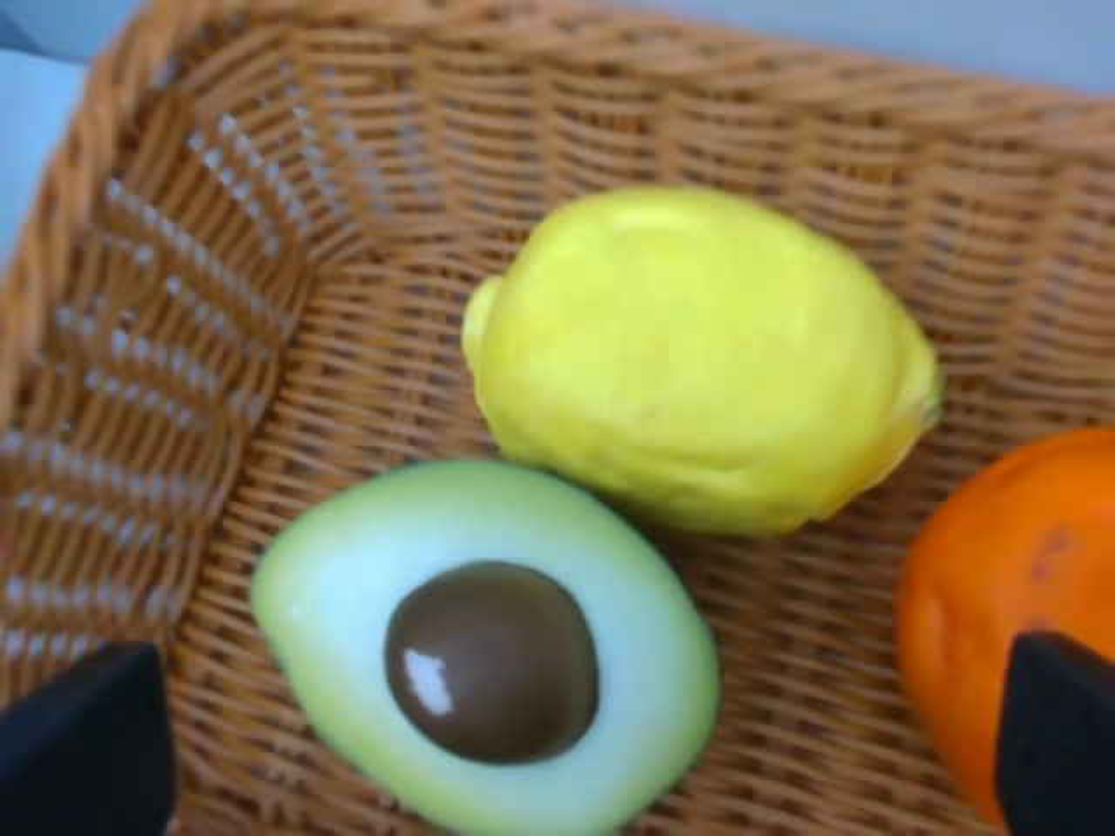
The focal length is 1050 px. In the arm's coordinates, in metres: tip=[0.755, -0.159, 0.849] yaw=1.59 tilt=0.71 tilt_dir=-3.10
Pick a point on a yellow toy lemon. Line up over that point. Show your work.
Yellow toy lemon: pixel (683, 352)
Going straight down, the gripper lands at: (593, 718)
Gap right in the picture ≈ 0.016 m
Gap up in the picture ≈ 0.056 m
Picture right, in the arm's axes = (cos(yaw), sin(yaw)) = (cos(1.59), sin(1.59)) = (-0.019, 1.000)
Picture up, in the arm's axes = (-sin(yaw), cos(yaw)) = (-1.000, -0.019)
Move = gap right · picture right + gap up · picture up = 0.016 · (-0.019, 1.000) + 0.056 · (-1.000, -0.019) = (-0.056, 0.015) m
New position = tip + move = (0.755, -0.159) + (-0.056, 0.015) = (0.699, -0.144) m
Distance to move = √((-0.056)² + 0.015²) = 0.058 m
Lined up to begin with (within 0.02 m)? 0.058 ≥ 0.02, so no
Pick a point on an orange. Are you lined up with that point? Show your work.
Orange: pixel (1016, 556)
Going straight down, the gripper lands at: (593, 718)
Gap right in the picture ≈ 0.068 m
Gap up in the picture ≈ 0.024 m
Picture right, in the arm's axes = (cos(yaw), sin(yaw)) = (cos(1.59), sin(1.59)) = (-0.019, 1.000)
Picture up, in the arm's axes = (-sin(yaw), cos(yaw)) = (-1.000, -0.019)
Move = gap right · picture right + gap up · picture up = 0.068 · (-0.019, 1.000) + 0.024 · (-1.000, -0.019) = (-0.025, 0.068) m
New position = tip + move = (0.755, -0.159) + (-0.025, 0.068) = (0.730, -0.091) m
Distance to move = √((-0.025)² + 0.068²) = 0.072 m
Lined up (within 0.02 m)? 0.072 ≥ 0.02, so no
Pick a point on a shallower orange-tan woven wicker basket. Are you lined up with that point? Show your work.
Shallower orange-tan woven wicker basket: pixel (288, 182)
Going straight down, the gripper lands at: (593, 718)
Gap right in the picture ≈ -0.064 m
Gap up in the picture ≈ 0.114 m
Picture right, in the arm's axes = (cos(yaw), sin(yaw)) = (cos(1.59), sin(1.59)) = (-0.019, 1.000)
Picture up, in the arm's axes = (-sin(yaw), cos(yaw)) = (-1.000, -0.019)
Move = gap right · picture right + gap up · picture up = -0.064 · (-0.019, 1.000) + 0.114 · (-1.000, -0.019) = (-0.113, -0.066) m
New position = tip + move = (0.755, -0.159) + (-0.113, -0.066) = (0.642, -0.225) m
Distance to move = √((-0.113)² + (-0.066)²) = 0.131 m
Lined up (within 0.02 m)? 0.131 ≥ 0.02, so no
